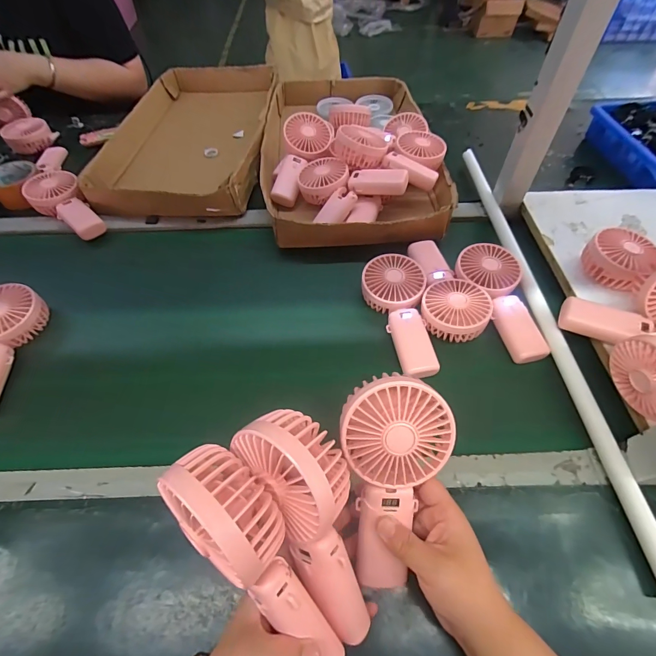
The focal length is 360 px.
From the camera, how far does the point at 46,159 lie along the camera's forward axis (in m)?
0.734

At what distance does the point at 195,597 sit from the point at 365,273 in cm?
40.9

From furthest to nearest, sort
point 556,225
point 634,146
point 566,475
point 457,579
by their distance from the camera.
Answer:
point 634,146 > point 556,225 > point 566,475 > point 457,579

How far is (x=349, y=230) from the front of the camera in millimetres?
543

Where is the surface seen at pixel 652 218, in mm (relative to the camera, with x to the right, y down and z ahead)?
(515, -174, 566)

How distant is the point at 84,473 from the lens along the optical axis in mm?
392

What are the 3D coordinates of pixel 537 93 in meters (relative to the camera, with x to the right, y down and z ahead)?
(0.281, -0.314, 0.479)

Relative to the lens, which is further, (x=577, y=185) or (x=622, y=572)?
(x=577, y=185)

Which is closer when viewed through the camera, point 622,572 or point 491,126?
point 622,572

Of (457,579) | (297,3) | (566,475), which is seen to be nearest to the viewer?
(457,579)

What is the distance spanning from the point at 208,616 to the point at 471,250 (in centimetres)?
52.3

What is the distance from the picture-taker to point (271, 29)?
157.3 centimetres

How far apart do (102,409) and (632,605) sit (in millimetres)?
716

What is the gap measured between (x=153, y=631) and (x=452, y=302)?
459mm

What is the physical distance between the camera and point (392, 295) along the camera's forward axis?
1.590 ft

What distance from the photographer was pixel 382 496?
11.56 inches

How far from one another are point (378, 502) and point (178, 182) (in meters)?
0.690

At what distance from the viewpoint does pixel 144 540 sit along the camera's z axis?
1.115 ft

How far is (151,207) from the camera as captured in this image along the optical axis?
0.636 meters

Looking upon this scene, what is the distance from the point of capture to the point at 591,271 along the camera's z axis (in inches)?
19.24

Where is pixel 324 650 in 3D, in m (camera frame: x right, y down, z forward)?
(-0.002, 0.225, 0.249)

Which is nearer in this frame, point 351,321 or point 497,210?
point 497,210

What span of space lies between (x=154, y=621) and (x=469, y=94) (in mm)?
2727
